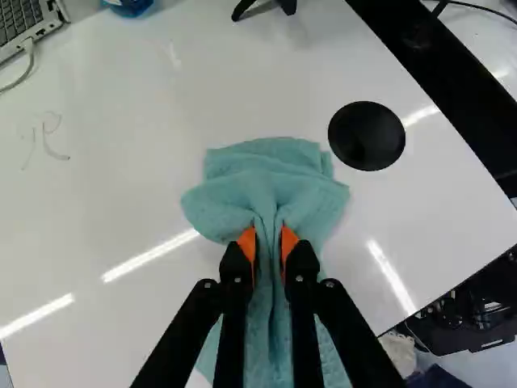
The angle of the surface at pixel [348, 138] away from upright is 88°.
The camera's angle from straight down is 14°.
